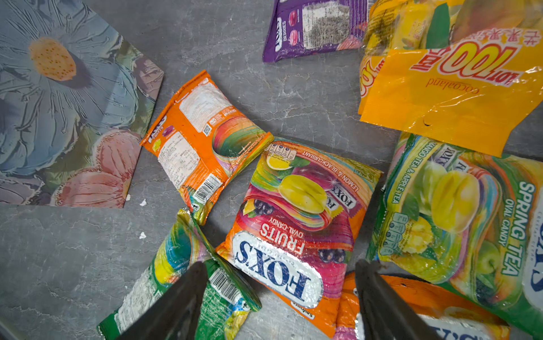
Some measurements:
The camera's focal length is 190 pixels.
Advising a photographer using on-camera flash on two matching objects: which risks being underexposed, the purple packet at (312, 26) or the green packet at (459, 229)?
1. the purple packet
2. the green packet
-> 1. the purple packet
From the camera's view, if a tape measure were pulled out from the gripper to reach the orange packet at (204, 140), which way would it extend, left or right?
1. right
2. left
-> 2. left
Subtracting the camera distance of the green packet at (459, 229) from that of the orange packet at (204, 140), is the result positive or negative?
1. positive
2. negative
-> 1. positive
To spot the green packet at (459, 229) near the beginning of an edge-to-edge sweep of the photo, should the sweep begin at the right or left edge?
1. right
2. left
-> 1. right
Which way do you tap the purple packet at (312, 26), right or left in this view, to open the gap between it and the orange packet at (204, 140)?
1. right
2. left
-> 1. right
